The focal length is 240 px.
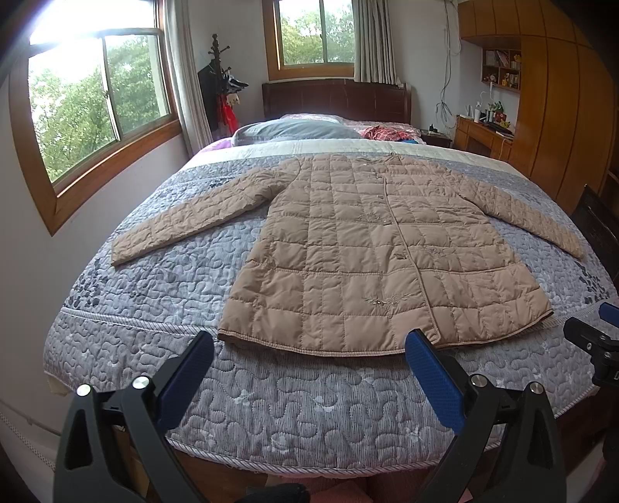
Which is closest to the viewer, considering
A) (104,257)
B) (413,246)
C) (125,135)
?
(413,246)

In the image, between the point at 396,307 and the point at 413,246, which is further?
the point at 413,246

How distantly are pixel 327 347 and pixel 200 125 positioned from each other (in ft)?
7.17

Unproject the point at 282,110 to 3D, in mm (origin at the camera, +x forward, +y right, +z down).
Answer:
(2407, -312, -1833)

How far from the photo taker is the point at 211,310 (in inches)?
11.97

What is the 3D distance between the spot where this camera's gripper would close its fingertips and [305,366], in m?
0.14

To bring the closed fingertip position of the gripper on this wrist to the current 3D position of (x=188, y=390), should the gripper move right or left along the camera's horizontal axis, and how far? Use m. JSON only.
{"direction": "left", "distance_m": 0.049}

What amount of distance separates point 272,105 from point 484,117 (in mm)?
2712

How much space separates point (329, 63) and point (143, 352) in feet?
10.17

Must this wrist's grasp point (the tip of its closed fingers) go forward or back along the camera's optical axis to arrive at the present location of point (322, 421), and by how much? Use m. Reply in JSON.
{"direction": "forward", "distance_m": 0.067}

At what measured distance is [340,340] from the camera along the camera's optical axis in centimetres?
24.7

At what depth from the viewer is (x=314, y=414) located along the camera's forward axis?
0.20 m

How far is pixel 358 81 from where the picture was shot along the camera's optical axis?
2.09 m

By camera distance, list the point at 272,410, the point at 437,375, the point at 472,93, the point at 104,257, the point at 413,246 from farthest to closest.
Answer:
the point at 472,93 → the point at 104,257 → the point at 413,246 → the point at 272,410 → the point at 437,375

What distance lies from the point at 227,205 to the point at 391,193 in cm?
34.9

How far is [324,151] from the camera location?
0.72 m

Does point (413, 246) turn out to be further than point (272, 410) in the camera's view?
Yes

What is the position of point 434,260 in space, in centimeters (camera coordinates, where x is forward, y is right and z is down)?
(31.9, 18.7, -0.5)

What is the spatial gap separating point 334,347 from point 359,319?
0.05 metres

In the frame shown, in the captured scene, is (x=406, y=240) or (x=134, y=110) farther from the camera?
(x=134, y=110)

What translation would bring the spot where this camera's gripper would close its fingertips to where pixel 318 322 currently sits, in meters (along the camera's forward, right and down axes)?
(0.135, 0.012, 0.033)

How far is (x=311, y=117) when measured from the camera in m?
2.20

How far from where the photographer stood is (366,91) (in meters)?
2.17

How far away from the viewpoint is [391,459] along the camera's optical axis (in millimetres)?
161

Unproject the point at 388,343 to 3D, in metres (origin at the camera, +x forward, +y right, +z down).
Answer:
(0.239, 0.087, 0.087)

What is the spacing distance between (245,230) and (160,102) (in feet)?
6.84

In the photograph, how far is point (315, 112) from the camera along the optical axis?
7.903 feet
